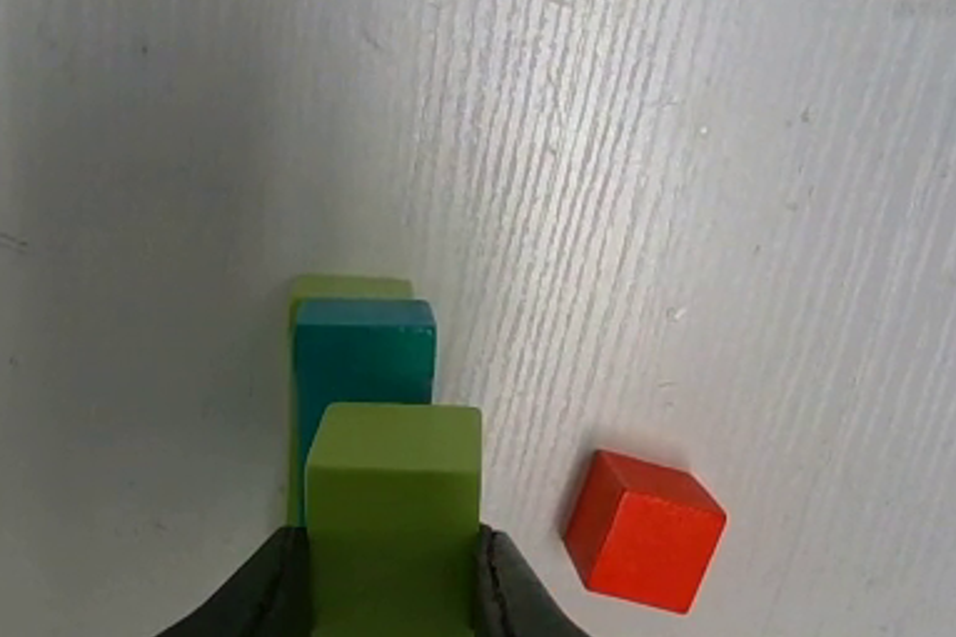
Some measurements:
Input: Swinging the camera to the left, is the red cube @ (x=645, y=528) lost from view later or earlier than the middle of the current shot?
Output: Earlier
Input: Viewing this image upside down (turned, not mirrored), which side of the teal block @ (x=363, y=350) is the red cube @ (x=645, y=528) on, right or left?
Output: Left
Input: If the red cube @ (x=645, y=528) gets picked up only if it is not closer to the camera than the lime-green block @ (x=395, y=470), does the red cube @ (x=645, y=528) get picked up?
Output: Yes
